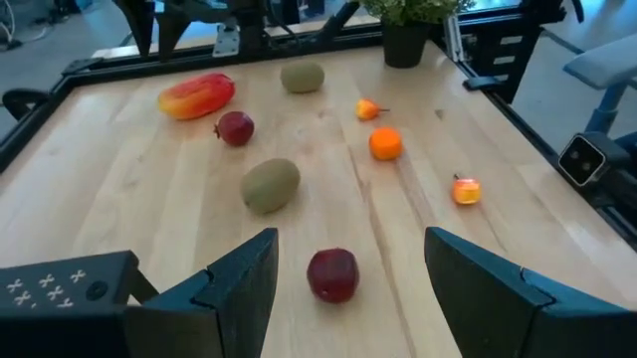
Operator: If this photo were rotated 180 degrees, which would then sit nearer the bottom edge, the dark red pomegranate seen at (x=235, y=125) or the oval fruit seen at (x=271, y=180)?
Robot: the dark red pomegranate
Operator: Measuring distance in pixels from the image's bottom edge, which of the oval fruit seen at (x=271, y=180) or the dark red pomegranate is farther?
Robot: the dark red pomegranate
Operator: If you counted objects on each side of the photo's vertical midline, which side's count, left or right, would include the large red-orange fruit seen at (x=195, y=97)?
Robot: left
